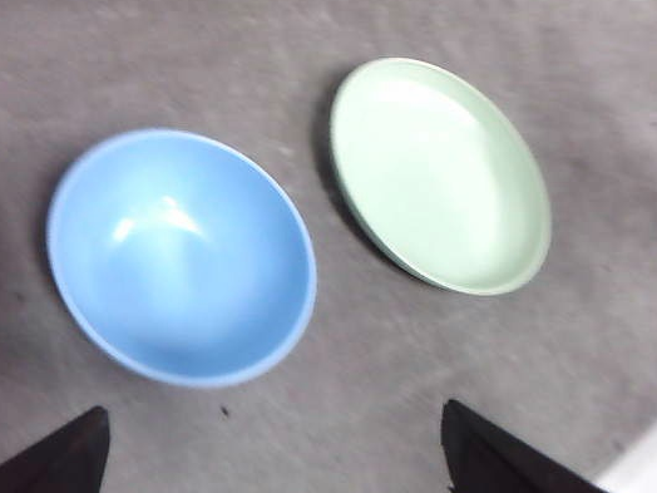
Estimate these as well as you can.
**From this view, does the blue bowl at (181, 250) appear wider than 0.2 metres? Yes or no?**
No

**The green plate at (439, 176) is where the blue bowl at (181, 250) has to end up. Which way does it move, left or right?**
Right

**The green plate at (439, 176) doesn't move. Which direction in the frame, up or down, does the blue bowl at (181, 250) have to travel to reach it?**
Up

